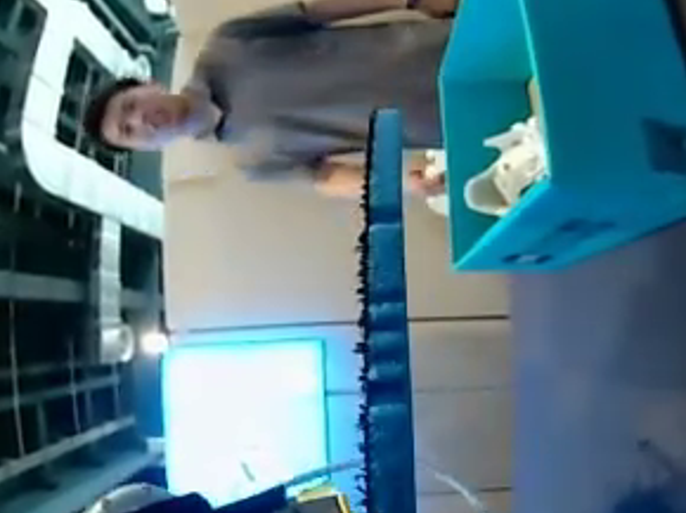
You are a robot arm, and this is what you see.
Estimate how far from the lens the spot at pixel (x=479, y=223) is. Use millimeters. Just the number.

658

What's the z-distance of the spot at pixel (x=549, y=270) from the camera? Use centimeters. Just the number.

64.0

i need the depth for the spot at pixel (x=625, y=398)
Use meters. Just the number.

0.424

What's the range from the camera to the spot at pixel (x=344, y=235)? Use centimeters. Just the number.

199.3

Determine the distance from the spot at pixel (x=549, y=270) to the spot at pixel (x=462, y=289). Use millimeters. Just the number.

1353

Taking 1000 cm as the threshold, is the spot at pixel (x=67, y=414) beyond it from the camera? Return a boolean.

False

